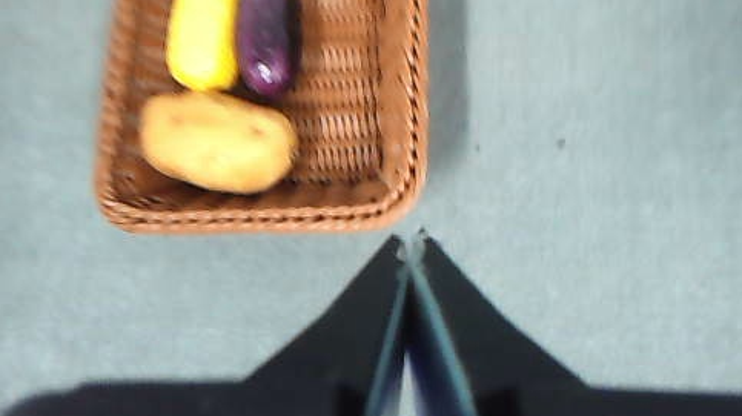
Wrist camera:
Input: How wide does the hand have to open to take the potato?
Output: 5.7 cm
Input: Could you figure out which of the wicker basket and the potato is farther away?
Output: The wicker basket
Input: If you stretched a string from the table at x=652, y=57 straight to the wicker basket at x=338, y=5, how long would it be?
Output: 20.8 cm
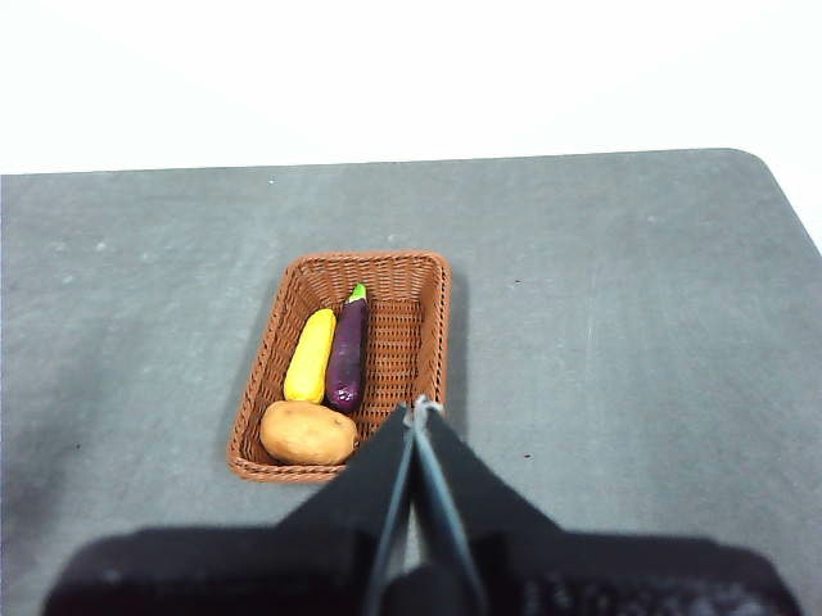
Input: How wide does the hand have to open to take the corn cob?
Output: 3.7 cm
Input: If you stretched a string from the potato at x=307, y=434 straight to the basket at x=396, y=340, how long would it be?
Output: 17.6 cm
